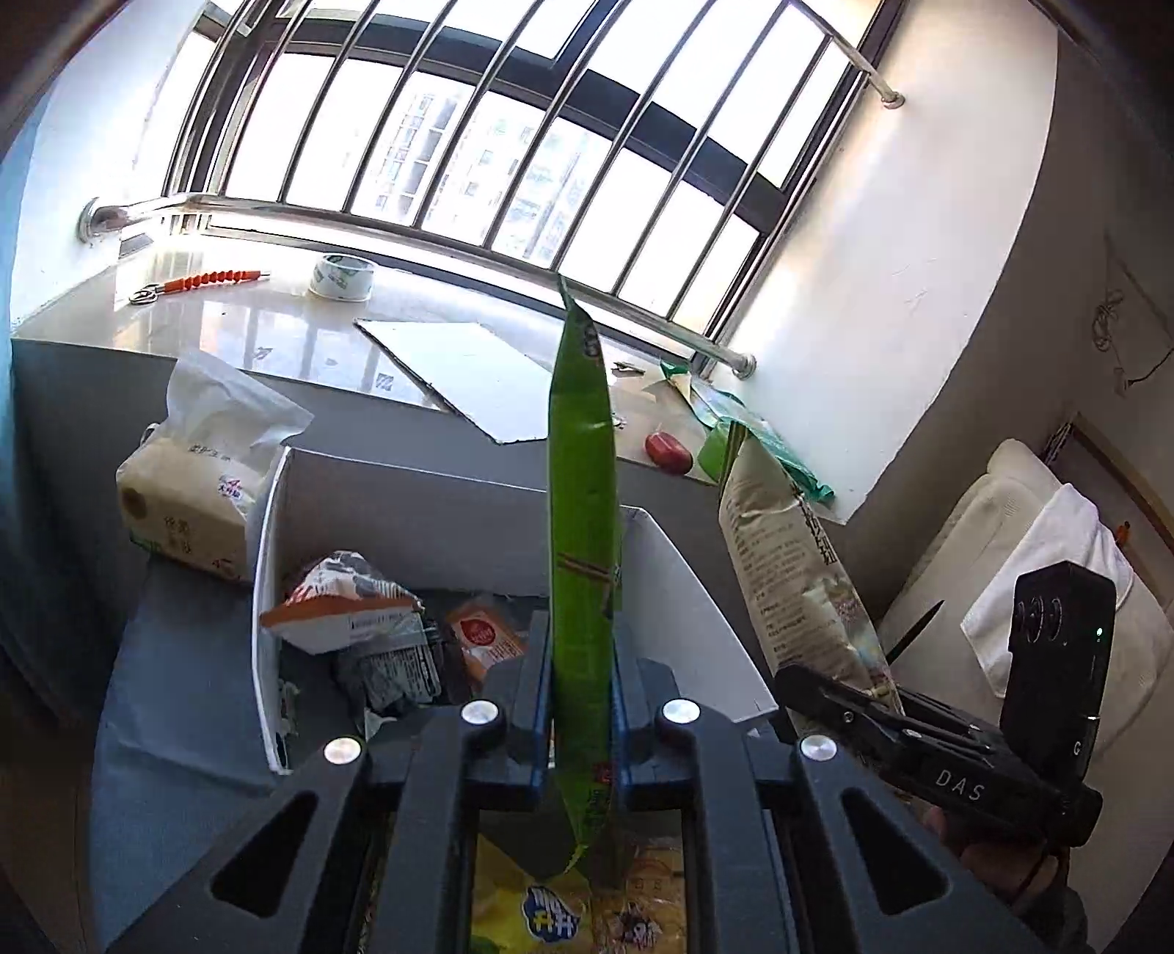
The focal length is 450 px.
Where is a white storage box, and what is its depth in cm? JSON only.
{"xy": [434, 531], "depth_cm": 31.9}
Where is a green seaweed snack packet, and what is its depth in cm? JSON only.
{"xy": [580, 445], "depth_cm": 9.9}
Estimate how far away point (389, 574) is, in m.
0.329
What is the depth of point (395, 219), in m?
0.592
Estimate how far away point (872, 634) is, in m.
0.161
